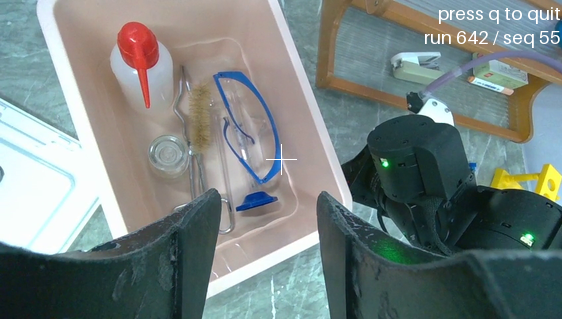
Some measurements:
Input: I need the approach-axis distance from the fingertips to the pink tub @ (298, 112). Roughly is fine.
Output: Around 16 centimetres.
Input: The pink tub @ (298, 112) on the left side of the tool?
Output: No.
